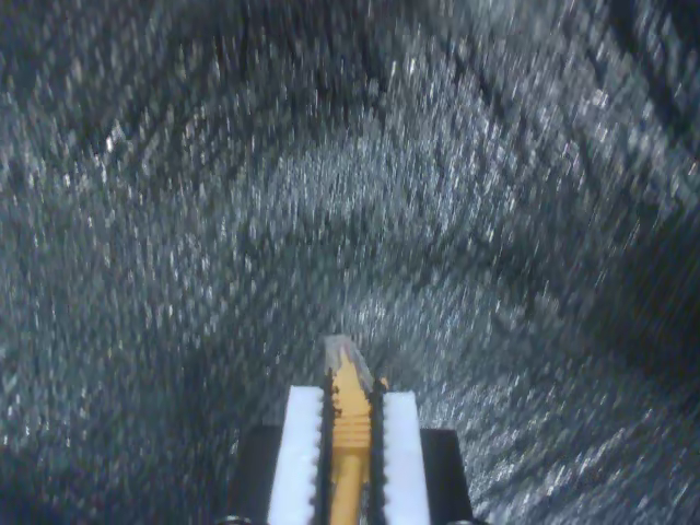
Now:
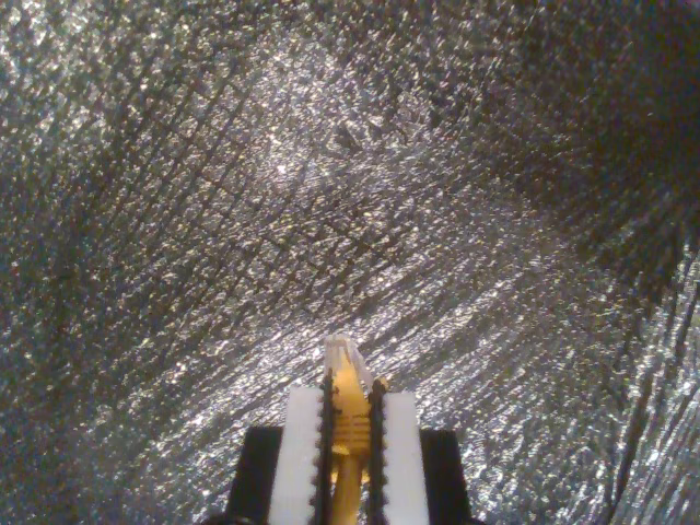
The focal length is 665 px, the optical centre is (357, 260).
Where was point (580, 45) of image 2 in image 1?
[660, 263]
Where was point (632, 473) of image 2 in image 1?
out of view
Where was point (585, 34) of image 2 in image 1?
[663, 256]
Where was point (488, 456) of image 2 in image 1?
out of view
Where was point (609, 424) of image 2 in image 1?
out of view
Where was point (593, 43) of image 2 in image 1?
[669, 261]
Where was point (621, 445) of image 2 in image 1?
out of view
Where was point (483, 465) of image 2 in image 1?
out of view
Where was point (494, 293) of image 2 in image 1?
[616, 441]
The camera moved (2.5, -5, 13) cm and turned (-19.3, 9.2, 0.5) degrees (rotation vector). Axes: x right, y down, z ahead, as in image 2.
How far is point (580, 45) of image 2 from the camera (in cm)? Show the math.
Match in image 1: (660, 263)
Lens distortion: small
Without the rotation = (660, 263) rotated by (19.3, -9.2, -0.5) degrees = (550, 35)
Shift in x = 550 - 580 = -30 px
Pixels from centre = 550 - 357 = 193 px
Depth = (focal length * move right - pixels from centre * move ahead) / shift = (665 * 2.5 - 193 * 13) / (-30) = (1662.5 - 2509) / (-30) = -846.5 / (-30) = 28.2 cm
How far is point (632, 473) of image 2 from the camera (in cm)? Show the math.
Match in image 1: out of view, so can't triangulate
Depth ~ 32.7 cm
